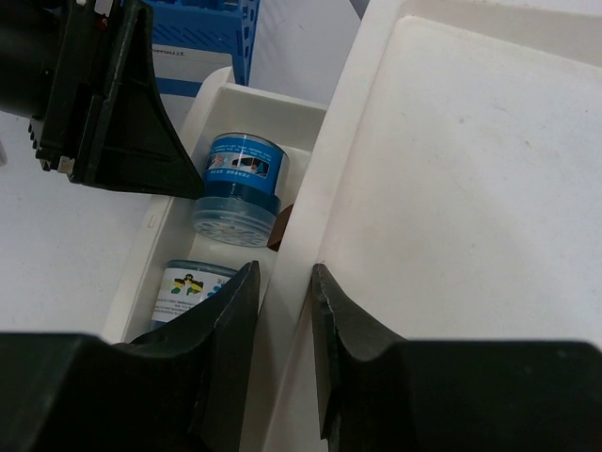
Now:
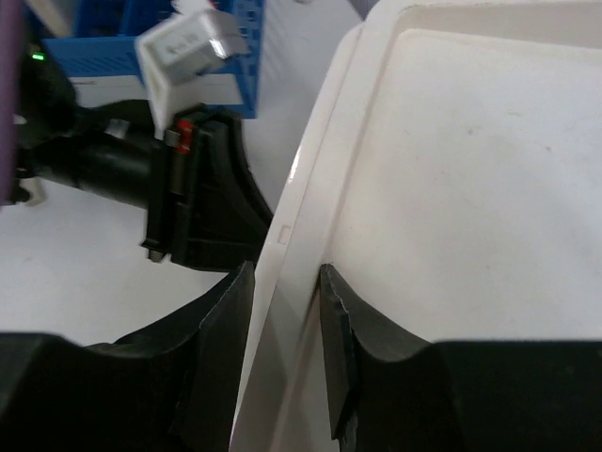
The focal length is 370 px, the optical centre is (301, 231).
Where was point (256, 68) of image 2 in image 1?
[250, 50]
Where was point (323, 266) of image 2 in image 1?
moved
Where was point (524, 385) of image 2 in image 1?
on the gripper
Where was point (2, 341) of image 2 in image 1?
on the gripper
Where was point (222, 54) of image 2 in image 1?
moved
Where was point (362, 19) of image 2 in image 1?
[359, 15]
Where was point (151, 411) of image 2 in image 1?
on the gripper
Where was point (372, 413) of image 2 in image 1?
on the gripper
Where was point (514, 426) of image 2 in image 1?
on the gripper
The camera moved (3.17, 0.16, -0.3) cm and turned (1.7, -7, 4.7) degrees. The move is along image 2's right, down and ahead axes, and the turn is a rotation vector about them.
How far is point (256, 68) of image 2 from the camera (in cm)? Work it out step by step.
In image 1: (250, 50)
Lens distortion: small
Corrected for the turn = (250, 50) rotated by (-1.7, 7, -4.7) degrees = (282, 68)
Shift in x = 282 - 256 = 26 px
Pixels from centre = 282 - 301 = -19 px
Depth = (focal length · move right - pixels from centre · move ahead) / shift = (370 · 3.17 - (-19) · (-0.3)) / 26 = (1172.9 - 5.7) / 26 = 1167.2 / 26 = 44.9 cm
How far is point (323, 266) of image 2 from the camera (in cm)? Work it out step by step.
In image 1: it moved, so can't triangulate
Depth by eye ≈ 14.4 cm
